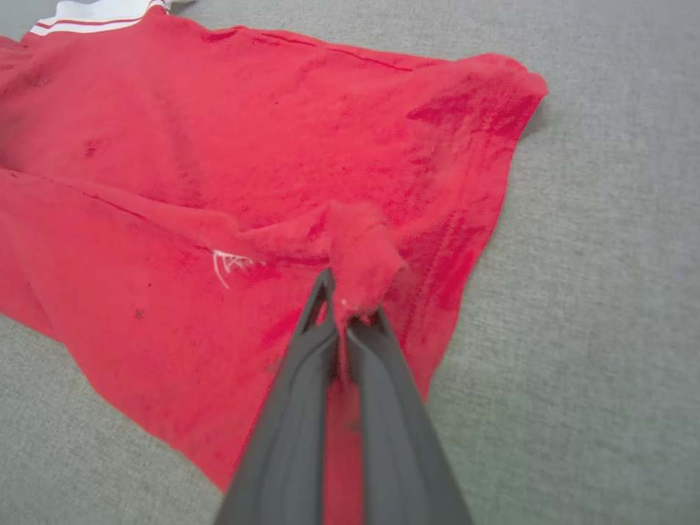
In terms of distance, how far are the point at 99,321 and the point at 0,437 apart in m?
0.074

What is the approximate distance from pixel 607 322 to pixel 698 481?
0.185 ft

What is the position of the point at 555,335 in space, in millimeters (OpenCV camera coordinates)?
(77, 27, 135)

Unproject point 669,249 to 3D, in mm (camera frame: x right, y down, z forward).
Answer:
(128, -5, 142)

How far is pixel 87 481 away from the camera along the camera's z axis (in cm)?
14.2

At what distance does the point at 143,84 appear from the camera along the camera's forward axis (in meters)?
0.227

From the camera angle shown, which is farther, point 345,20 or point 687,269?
point 345,20

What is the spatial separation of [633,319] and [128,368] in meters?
0.206

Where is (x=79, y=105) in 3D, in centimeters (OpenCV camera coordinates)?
(-19.0, -11.1, 23.6)

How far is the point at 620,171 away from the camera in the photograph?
0.527ft

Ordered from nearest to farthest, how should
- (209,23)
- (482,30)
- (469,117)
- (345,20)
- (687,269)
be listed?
1. (687,269)
2. (469,117)
3. (482,30)
4. (345,20)
5. (209,23)

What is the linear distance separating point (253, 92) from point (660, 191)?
0.216 m

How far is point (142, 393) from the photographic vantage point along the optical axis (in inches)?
5.83

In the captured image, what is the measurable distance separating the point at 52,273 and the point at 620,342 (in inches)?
10.05

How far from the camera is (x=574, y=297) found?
139 millimetres

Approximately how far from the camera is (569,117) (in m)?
0.177

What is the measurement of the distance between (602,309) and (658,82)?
13.7cm

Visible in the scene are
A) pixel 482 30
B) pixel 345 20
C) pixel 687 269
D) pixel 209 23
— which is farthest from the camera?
pixel 209 23

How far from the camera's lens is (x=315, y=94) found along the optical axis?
202mm

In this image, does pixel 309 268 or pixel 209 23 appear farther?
pixel 209 23

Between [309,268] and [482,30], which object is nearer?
[309,268]

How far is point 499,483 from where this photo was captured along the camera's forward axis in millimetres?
121

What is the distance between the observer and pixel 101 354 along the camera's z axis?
15.7cm
